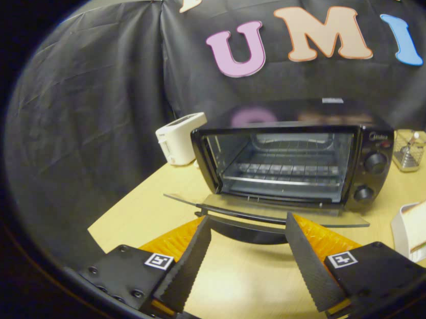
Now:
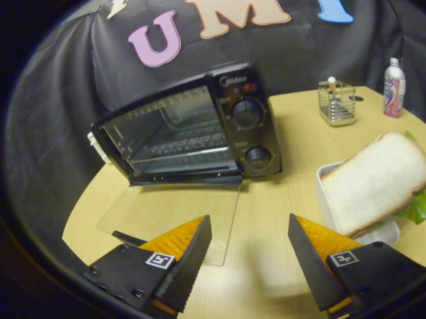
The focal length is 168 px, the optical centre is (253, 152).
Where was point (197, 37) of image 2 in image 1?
[283, 57]
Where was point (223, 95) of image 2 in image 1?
[366, 146]
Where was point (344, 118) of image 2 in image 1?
[411, 165]
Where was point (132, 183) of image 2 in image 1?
[216, 196]
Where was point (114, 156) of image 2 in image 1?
[208, 168]
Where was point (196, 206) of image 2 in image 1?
hidden
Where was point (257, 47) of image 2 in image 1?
[340, 79]
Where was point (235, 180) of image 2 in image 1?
[337, 211]
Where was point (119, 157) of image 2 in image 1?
[214, 170]
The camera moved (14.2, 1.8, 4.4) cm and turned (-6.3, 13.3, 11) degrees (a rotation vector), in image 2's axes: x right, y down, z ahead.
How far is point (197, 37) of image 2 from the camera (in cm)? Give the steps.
Match in image 1: (283, 57)
Lens distortion: too large to triangulate
Estimated depth ≈ 54.1 cm
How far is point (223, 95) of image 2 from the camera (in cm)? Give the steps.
Match in image 1: (366, 146)
Lens distortion: too large to triangulate
Estimated depth ≈ 18.8 cm
